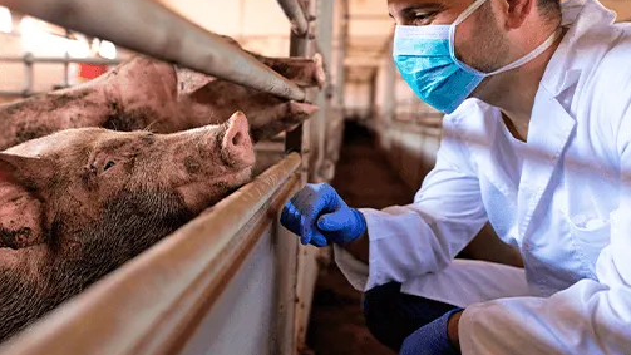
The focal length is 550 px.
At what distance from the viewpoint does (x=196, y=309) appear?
0.82m

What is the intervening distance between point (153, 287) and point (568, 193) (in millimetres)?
1587

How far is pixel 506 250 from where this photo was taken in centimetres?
355

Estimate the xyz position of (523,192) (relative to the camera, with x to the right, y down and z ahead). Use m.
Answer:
(0.70, 0.05, 2.00)

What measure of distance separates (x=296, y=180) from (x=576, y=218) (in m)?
0.98

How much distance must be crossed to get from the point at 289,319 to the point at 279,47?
14.7 meters

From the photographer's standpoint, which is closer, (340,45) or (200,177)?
(200,177)

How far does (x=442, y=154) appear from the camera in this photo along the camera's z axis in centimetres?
255

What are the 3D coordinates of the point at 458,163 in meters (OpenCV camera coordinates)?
(0.60, -0.06, 2.45)

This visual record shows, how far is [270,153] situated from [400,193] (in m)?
4.79

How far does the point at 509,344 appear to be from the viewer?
4.94 ft

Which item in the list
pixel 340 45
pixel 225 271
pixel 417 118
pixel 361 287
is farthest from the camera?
pixel 417 118

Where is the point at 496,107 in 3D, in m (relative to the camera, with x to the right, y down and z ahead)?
(0.67, -0.27, 2.17)

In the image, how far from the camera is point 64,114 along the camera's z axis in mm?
2505

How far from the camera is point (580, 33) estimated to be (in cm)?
183

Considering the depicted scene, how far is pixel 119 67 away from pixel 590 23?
200 centimetres

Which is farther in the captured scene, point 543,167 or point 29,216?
point 543,167

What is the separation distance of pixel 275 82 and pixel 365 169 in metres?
8.99

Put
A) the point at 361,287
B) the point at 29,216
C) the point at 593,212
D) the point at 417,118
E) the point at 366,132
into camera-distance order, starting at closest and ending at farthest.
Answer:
1. the point at 29,216
2. the point at 593,212
3. the point at 361,287
4. the point at 417,118
5. the point at 366,132

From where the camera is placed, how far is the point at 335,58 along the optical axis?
9.46 m

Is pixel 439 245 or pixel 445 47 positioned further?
pixel 439 245

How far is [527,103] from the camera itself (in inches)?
78.6

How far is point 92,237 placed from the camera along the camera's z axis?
4.70 feet
